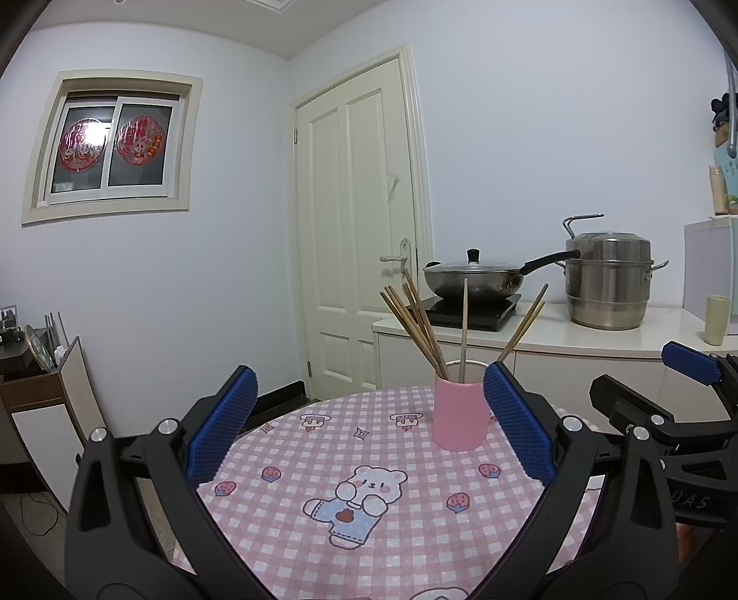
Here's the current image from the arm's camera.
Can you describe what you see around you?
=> I'm looking across a table with a pink and white cover, where a pink container holds several thin wooden sticks. Behind it are a pale door and a white counter with a lidded pan and a tall steel pot. A small window with red decorations is set high in the wall on the left.
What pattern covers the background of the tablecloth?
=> Pink and white checks
What's the depth to the steel steamer pot seen at (609,277) (m)? Digits only.
=> 0.508
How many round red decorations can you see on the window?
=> Two
